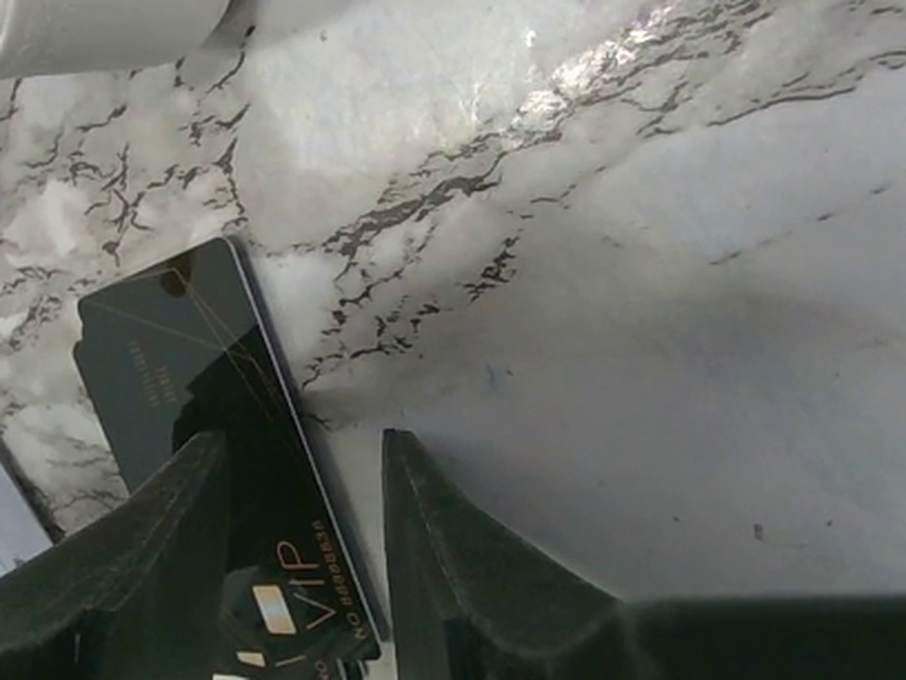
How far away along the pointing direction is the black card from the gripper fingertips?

Approx. 3.1 centimetres.

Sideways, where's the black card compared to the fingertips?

I'd say 2.8 centimetres left.

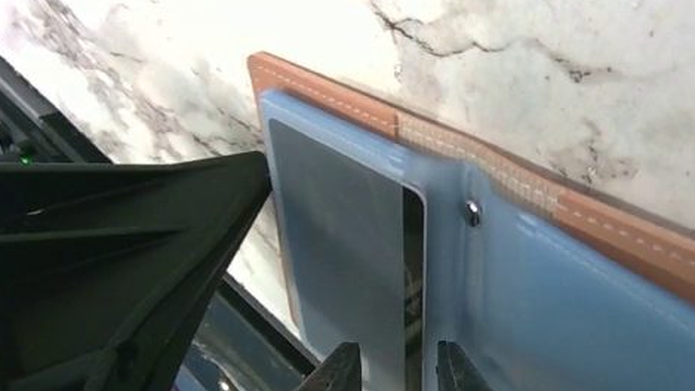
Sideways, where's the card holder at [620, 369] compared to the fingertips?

I'd say 4.4 centimetres right.

